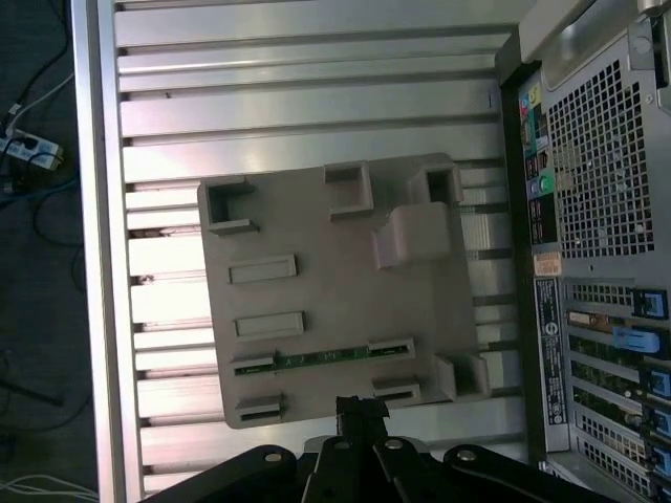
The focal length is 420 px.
(1) the depth at point (x=535, y=322)?
Solution: 13.3 in.
(2) depth of point (x=164, y=344)
Solution: 13.7 in.
(3) What's the depth of the grey tray at (x=316, y=224) in this frame?
Solution: 13.6 in.
(4) Which is nearer in depth, the open computer case at (x=598, y=126) or point (x=155, y=481)?
Solution: The open computer case at (x=598, y=126).
(5) Tell me if point (x=320, y=354) is nearer to the camera than 9 in. Return a boolean.
Solution: False
(6) Report the depth value at point (x=37, y=99).
Solution: 46.4 in.
(7) I want to know how far the grey tray at (x=316, y=224) is from the open computer case at (x=598, y=126).
Solution: 8.2 in.
